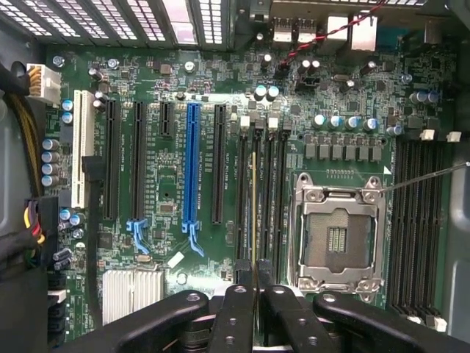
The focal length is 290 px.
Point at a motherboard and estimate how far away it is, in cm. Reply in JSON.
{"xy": [183, 81], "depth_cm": 22.3}
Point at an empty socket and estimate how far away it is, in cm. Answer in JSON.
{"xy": [338, 239], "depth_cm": 22.7}
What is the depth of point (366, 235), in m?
0.23
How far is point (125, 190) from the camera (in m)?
0.22
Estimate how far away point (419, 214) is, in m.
0.23
